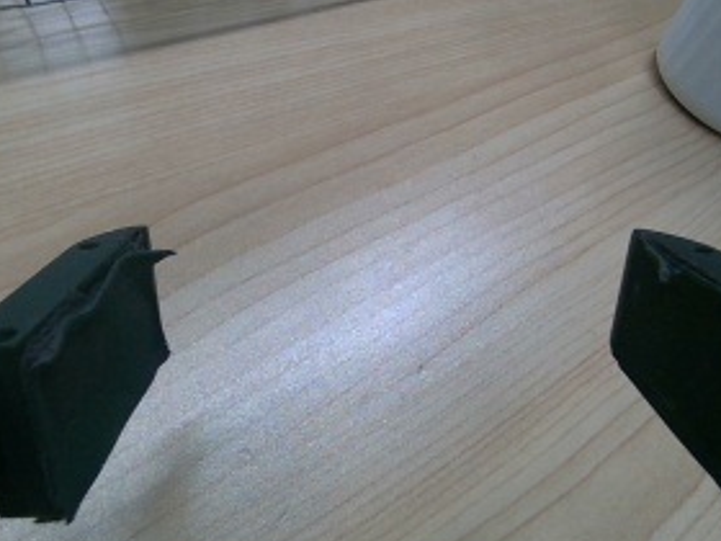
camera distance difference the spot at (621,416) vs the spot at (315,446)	2.1cm
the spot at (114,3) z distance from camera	20.3cm
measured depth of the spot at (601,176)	20.6cm
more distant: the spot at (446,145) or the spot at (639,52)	The spot at (639,52)
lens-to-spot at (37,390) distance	6.5cm
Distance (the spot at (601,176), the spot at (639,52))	9.2cm
